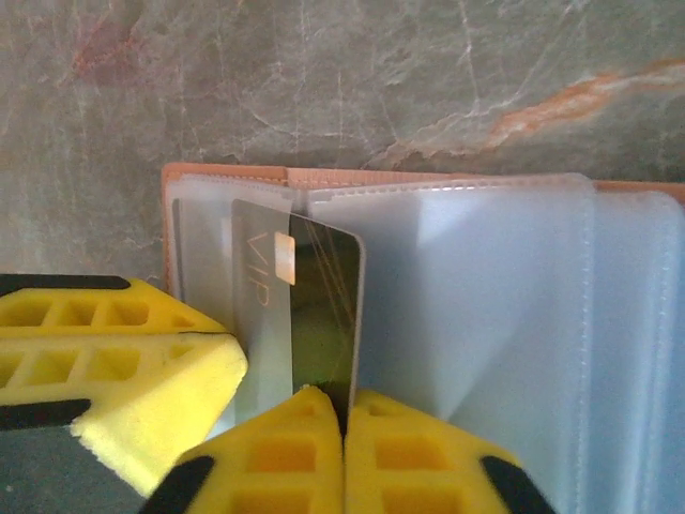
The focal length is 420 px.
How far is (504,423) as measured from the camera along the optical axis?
7.6cm

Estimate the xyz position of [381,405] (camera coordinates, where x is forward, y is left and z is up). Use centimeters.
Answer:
(8.2, -0.7, -3.0)

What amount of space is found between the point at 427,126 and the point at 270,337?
0.062 m

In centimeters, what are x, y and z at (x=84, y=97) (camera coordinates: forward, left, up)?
(18.3, 11.6, 6.9)

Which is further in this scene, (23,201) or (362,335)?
(23,201)

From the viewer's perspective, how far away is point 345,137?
101mm

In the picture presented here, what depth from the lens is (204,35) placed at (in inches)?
5.09

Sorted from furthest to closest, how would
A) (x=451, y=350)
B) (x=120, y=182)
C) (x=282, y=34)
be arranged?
(x=120, y=182)
(x=282, y=34)
(x=451, y=350)

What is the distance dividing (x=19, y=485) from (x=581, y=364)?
11.0 cm

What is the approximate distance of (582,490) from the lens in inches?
2.80

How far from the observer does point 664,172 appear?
65 mm

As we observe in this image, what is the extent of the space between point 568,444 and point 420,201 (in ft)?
0.164

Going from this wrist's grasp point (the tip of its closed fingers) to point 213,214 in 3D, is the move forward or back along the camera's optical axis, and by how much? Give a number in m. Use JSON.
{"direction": "forward", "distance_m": 0.024}

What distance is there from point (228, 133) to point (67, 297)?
0.209ft

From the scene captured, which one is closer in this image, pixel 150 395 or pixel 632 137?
pixel 632 137

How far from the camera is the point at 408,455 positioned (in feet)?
0.237

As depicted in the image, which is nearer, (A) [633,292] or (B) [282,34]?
(A) [633,292]

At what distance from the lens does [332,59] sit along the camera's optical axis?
0.332ft

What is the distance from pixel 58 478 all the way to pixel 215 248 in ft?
0.206

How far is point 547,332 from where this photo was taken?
0.070 meters

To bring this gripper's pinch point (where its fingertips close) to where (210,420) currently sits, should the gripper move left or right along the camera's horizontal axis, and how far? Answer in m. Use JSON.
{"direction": "left", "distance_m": 0.035}

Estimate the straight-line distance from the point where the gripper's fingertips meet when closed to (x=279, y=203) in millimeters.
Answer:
49

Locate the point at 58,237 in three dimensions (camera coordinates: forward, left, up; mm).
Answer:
(217, 151, 9)

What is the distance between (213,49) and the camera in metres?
0.127

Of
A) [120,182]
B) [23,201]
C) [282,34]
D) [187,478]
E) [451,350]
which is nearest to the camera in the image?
[187,478]

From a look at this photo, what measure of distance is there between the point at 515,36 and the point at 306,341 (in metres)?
0.073

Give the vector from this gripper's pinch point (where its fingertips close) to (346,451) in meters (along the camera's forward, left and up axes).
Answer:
(-0.027, 0.000, 0.004)
